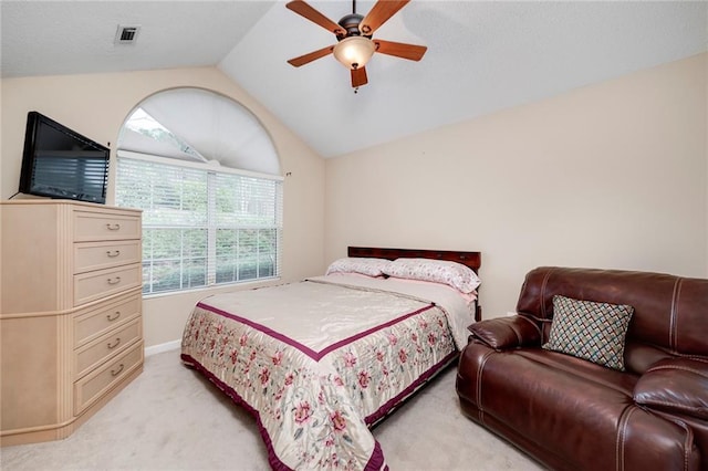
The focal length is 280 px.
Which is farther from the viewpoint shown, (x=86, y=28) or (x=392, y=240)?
(x=392, y=240)

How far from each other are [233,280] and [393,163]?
2.59 meters

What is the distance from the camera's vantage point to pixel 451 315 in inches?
92.4

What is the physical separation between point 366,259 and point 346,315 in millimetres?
1722

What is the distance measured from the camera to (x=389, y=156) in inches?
151

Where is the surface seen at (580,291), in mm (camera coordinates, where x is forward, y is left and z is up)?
(1925, -1535, -379)

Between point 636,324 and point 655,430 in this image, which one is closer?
point 655,430

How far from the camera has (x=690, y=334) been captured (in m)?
1.50

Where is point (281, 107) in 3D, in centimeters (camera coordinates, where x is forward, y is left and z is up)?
(373, 95, 168)

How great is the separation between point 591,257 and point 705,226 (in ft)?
2.15

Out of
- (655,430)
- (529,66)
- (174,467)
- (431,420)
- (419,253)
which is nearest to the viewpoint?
(655,430)

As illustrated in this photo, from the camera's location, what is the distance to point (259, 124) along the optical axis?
12.7ft

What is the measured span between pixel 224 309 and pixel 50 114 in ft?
7.06

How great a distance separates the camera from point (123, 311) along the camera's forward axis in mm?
2283

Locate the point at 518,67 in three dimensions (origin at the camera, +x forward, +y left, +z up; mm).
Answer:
(2410, -1396, 1424)

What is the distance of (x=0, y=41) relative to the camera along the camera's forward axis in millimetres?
1735

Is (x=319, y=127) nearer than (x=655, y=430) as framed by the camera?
No

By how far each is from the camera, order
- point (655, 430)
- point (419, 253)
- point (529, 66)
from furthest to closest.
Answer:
point (419, 253) → point (529, 66) → point (655, 430)

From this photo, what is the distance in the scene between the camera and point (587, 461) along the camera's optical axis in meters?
1.25

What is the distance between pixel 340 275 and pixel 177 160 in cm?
225

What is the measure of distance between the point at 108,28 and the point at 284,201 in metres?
2.40

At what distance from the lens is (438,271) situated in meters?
2.87

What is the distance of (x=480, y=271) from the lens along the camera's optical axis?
3016mm
